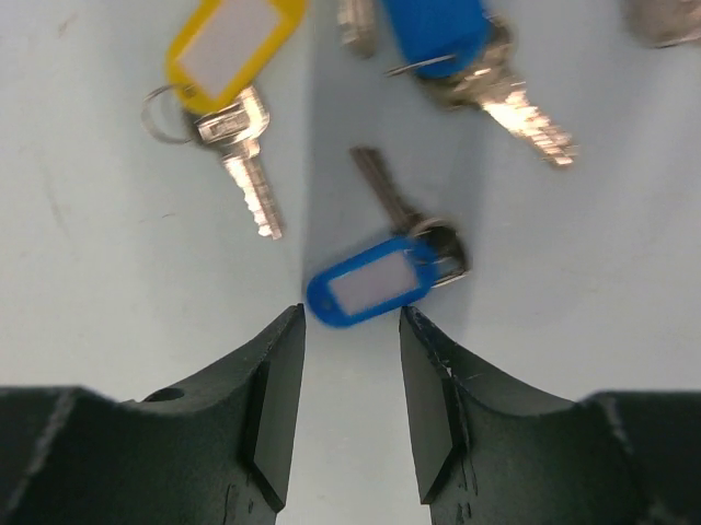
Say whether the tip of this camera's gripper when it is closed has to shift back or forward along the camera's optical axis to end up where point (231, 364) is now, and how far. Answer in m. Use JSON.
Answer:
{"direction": "back", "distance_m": 0.057}

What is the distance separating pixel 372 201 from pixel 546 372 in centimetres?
9.0

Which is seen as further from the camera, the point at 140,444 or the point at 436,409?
the point at 436,409

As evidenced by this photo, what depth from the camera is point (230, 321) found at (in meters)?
0.168

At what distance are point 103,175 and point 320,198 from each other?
3.03 inches

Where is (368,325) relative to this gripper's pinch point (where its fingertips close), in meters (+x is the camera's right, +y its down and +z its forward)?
(0.006, 0.005, 0.009)

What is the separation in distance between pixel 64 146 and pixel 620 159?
0.175 metres

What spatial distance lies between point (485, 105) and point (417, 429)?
88mm

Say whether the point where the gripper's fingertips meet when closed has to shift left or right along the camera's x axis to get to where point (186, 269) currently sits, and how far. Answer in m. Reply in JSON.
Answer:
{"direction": "left", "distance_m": 0.062}

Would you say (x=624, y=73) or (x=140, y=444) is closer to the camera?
(x=140, y=444)

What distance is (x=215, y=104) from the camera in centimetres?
12.4

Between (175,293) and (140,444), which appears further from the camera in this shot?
(175,293)

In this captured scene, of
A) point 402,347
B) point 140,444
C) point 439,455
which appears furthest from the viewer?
point 402,347

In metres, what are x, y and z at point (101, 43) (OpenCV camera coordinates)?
(-0.076, -0.066, 0.126)

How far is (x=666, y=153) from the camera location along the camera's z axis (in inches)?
4.56

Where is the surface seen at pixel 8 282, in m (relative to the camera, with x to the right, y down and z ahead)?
(-0.146, 0.007, 0.178)

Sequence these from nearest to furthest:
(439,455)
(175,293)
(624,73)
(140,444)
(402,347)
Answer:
(140,444), (439,455), (624,73), (402,347), (175,293)

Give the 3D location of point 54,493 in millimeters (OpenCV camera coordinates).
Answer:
(-23, 17, 32)

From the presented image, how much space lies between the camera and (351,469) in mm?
200

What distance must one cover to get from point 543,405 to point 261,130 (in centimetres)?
10.7

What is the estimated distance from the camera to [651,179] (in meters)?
0.120

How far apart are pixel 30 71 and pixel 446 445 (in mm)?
162

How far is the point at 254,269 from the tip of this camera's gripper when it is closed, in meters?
0.039

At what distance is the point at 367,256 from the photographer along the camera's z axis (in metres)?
0.143

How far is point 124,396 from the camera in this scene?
0.659 feet

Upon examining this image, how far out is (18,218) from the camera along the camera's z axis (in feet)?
0.529

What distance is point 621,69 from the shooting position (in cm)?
10.9
